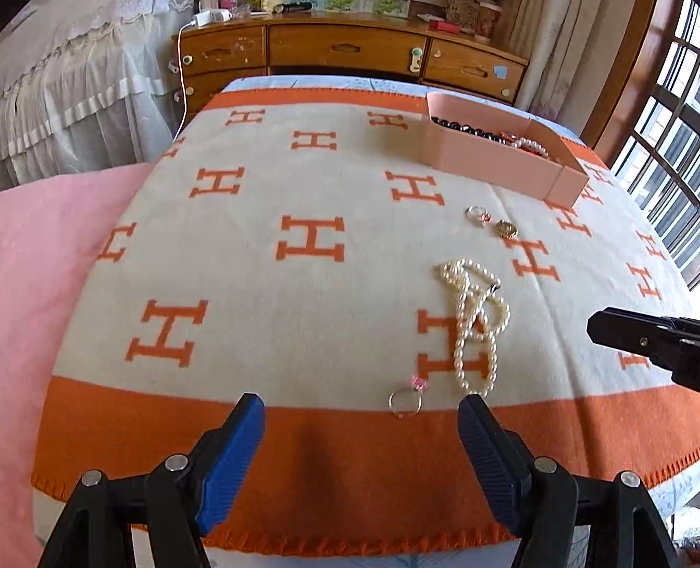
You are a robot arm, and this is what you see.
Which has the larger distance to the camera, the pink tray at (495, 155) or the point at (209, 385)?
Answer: Of the pair the pink tray at (495, 155) and the point at (209, 385), the one farther out is the pink tray at (495, 155).
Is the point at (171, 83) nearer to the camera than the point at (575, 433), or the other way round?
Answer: Out of the point at (575, 433) and the point at (171, 83), closest to the camera is the point at (575, 433).
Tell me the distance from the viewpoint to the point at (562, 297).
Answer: The point at (562, 297) lies at roughly 20.9 cm from the camera.
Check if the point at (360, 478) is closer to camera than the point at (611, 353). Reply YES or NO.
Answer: YES
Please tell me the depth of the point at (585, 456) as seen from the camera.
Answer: The distance between the lens and the point at (585, 456) is 13.5 cm.
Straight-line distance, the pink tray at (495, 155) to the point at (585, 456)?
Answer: The distance separating the pink tray at (495, 155) and the point at (585, 456) is roughly 26.3 cm.
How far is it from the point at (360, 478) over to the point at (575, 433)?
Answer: The point at (360, 478) and the point at (575, 433) are 13.6 cm apart.
